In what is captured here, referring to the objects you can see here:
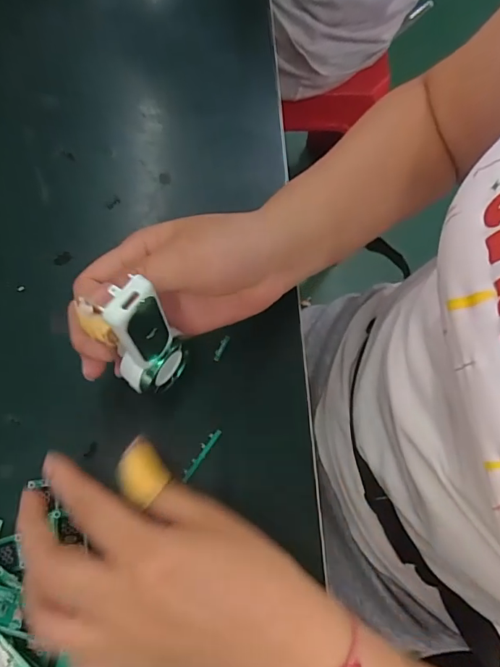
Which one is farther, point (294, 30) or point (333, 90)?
point (333, 90)

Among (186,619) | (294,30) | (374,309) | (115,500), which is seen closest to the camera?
(186,619)

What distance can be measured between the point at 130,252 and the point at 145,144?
0.179 meters

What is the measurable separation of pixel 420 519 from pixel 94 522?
8.70 inches

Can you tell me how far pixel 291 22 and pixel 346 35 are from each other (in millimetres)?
82

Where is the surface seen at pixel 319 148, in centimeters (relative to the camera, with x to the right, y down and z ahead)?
(19.7, -55.0, 143.8)

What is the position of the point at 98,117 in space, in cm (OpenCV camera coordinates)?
(-12.4, -17.3, 36.5)

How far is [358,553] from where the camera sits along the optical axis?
14.73 inches

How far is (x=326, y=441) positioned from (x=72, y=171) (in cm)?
29.8

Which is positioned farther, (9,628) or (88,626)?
(9,628)

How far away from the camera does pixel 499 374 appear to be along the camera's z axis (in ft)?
0.615

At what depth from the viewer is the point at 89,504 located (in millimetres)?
192

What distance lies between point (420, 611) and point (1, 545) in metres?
0.321

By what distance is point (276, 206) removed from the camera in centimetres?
26.7

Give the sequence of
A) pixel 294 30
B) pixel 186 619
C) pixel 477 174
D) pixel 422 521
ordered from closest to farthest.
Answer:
pixel 186 619 → pixel 477 174 → pixel 422 521 → pixel 294 30

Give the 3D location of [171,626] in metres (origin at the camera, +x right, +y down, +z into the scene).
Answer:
(-0.032, 0.116, 0.172)

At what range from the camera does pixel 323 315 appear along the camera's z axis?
1.616 ft

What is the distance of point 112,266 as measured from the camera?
21.8 centimetres

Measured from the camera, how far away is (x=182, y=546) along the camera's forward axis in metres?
0.179

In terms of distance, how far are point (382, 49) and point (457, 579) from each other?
0.702 m

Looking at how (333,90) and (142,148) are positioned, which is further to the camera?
(333,90)

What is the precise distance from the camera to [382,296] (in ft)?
1.495

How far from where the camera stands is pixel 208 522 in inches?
7.94
